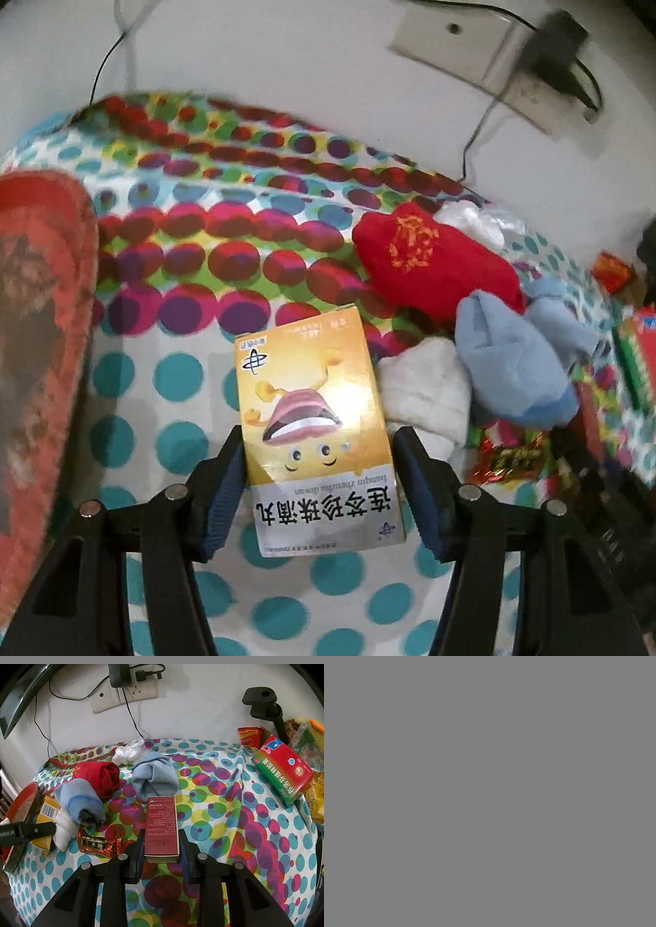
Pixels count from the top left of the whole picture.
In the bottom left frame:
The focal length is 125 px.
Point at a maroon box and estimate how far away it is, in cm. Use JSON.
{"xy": [162, 825], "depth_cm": 10.6}
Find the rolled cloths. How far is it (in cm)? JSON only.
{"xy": [153, 779], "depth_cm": 12.5}
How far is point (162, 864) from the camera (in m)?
0.11
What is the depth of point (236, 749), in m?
0.23
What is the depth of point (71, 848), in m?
0.13
